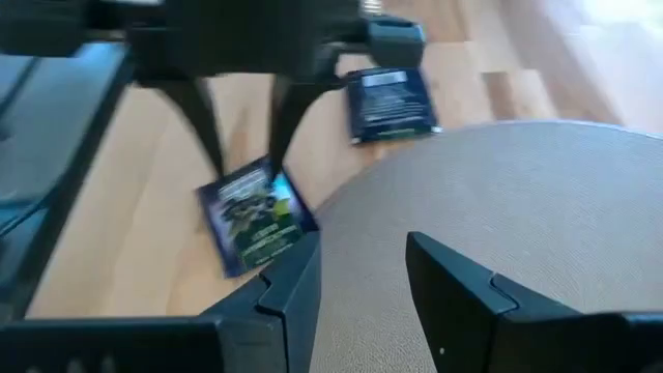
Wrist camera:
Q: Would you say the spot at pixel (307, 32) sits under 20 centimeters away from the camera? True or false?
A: true
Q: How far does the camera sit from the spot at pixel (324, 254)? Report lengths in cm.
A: Approximately 20.9 centimeters.
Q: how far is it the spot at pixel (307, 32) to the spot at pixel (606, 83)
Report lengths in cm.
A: Close to 25.3 centimeters.
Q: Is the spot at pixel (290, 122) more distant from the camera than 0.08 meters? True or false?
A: true
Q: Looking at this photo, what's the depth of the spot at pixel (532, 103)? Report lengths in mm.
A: It's 246 millimeters away.
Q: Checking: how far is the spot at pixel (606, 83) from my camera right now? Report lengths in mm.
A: It's 246 millimeters away.
